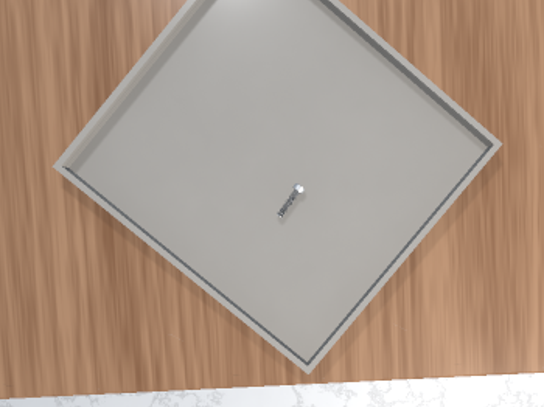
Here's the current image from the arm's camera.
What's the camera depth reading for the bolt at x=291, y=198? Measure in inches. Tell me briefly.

Roughly 13.7 in.

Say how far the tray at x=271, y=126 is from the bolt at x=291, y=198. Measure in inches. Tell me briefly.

Estimated: 2.0 in.

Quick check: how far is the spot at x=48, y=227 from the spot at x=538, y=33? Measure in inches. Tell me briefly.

Close to 14.1 in.

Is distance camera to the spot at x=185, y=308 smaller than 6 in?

No.

